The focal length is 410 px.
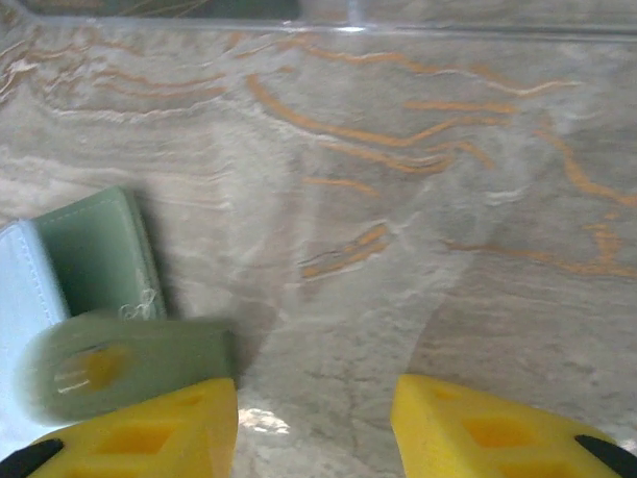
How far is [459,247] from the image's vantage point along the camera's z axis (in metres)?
0.089

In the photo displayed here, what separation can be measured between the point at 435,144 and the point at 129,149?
0.268ft

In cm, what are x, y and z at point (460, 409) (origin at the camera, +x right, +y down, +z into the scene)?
(2.6, 3.1, 7.3)

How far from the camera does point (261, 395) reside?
105 mm

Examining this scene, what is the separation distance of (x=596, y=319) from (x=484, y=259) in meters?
0.024

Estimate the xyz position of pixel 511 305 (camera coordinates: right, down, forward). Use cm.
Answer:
(4.1, 1.4, 8.6)

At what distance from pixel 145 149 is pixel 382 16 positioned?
7.0 centimetres

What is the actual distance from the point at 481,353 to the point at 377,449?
34 mm

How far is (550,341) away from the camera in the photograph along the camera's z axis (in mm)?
84

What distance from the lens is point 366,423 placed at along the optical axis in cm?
9.7

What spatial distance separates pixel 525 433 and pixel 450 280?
3.3cm

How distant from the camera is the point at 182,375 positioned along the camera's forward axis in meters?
0.092

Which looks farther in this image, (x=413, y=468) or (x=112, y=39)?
(x=112, y=39)

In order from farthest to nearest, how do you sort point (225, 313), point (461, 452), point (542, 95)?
point (225, 313) > point (542, 95) > point (461, 452)

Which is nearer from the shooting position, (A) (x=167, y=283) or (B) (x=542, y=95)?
(B) (x=542, y=95)

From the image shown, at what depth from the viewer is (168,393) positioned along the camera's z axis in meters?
0.089

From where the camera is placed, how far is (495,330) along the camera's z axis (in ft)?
0.286

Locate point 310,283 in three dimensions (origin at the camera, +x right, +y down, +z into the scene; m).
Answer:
(-0.002, 0.011, 0.099)

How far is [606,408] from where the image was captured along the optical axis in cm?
8.2

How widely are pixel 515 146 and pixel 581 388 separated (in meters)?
0.052

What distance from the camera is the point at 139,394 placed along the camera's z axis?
8.4 cm

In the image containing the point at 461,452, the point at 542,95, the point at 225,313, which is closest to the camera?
the point at 461,452

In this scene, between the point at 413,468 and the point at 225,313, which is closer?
the point at 413,468
